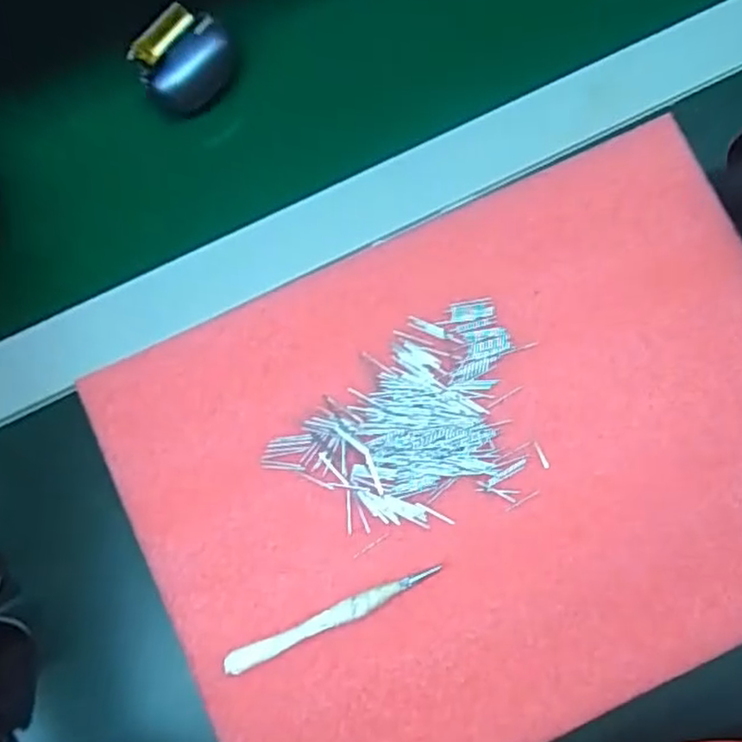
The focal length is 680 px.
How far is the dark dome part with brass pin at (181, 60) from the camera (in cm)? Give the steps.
Edge pixels: (221, 25), (149, 97)
Actual size across the line of sight ≈ 5.7 cm
Size in the image = √((221 - 149)² + (97 - 25)²) = 102 px
Distance = focal length × actual size / size in the image = 680 × 5.7 / 102 = 38.0 cm
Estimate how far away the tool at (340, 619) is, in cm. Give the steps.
Edge pixels: (223, 668), (441, 568)
Actual size across the line of sight ≈ 11.5 cm
Size in the image = √((441 - 223)² + (668 - 568)²) = 240 px
Distance = focal length × actual size / size in the image = 680 × 11.5 / 240 = 32.6 cm
